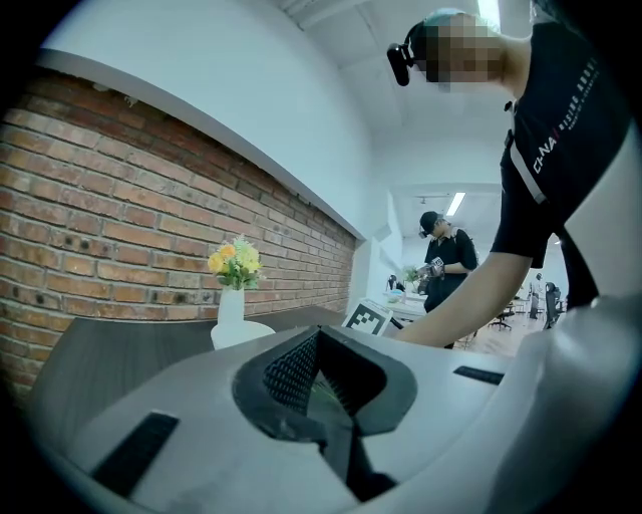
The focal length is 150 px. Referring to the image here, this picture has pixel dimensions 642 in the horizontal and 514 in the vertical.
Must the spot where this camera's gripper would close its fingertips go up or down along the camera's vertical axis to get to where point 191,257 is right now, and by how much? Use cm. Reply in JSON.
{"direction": "up", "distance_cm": 4.4}

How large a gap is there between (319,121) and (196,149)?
0.763m

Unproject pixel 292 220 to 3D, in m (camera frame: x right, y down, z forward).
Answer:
(-0.157, -0.200, 0.855)

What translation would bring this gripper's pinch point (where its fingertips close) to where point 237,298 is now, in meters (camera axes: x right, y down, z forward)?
(-0.244, 0.072, 0.285)

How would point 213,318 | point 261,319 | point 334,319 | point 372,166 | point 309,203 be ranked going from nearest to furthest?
point 213,318
point 261,319
point 334,319
point 309,203
point 372,166

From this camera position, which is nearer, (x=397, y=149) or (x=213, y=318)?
(x=213, y=318)

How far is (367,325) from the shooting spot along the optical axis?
223 mm

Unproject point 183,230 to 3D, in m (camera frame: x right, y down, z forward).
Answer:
(-0.463, -0.083, 0.408)

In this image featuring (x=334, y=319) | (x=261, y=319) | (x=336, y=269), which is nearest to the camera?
(x=261, y=319)

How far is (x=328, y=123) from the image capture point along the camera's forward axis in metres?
0.880

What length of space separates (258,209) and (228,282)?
16.25 inches

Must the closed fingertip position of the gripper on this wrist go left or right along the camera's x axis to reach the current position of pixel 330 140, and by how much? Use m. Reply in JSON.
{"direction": "right", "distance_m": 0.068}

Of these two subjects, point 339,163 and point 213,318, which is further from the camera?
point 339,163

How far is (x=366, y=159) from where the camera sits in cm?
159.5

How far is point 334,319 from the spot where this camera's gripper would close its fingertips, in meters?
0.780

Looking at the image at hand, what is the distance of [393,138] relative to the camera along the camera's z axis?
5.540 feet

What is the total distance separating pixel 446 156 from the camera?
1.274 metres

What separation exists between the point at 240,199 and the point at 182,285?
0.407 metres

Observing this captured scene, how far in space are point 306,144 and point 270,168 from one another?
11.15 inches

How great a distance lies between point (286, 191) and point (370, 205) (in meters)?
1.218

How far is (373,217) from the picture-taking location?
164.6 cm

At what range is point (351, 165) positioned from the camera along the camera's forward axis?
1224 millimetres

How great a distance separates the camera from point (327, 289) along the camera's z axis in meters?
1.244

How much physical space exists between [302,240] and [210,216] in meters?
0.547

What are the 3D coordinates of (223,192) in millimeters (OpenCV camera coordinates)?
(-381, -248, 515)

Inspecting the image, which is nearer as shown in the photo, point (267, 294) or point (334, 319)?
point (267, 294)

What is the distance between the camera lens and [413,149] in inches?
59.76
